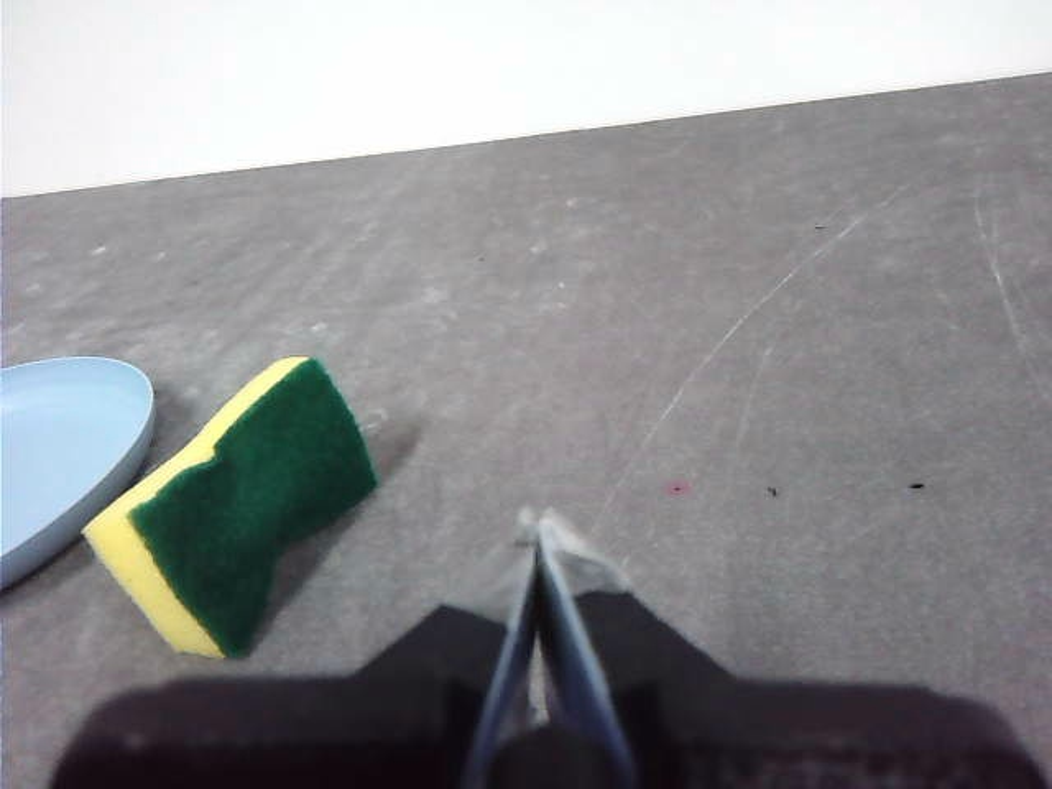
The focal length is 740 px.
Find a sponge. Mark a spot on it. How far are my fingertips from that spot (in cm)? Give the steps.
Where the fingertips would meet: pixel (538, 535), depth: about 13.4 cm
Sponge: pixel (194, 538), depth: about 24.7 cm
Ahead = object depth - fingertip depth = 24.7 - 13.4 = 11.3 cm
Right of the fingertips: about -11.4 cm
Down from the fingertips: about 2.3 cm
Straight-line distance = sqrt(ahead^2 + right^2 + down^2) = sqrt(11.3^2 + (-11.4)^2 + 2.3^2) = 16.2 cm
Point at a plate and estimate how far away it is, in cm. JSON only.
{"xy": [78, 411], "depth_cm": 41.2}
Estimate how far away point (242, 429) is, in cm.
26.8
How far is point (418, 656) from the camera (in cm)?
8.3
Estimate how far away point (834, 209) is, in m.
0.50
